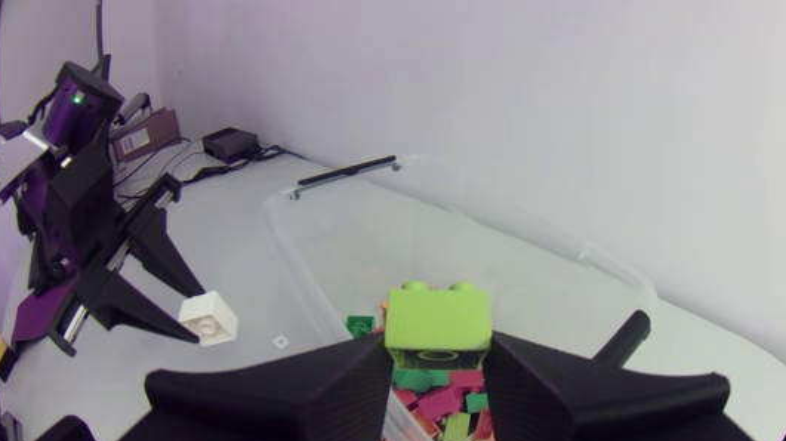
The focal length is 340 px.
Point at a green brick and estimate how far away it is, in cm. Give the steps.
Location: (437, 321)
Opposite edges: (385, 326), (490, 326)
Apparent size = 490 - 385 = 105 px
True size ~ 3.0 cm
Distance from the camera = focal length * true size / apparent size = 340 * 3.0 / 105 = 9.7 cm
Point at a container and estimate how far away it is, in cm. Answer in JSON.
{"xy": [545, 267], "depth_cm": 28.4}
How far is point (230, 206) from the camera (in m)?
0.61
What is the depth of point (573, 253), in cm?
25.9
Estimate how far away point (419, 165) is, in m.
0.35
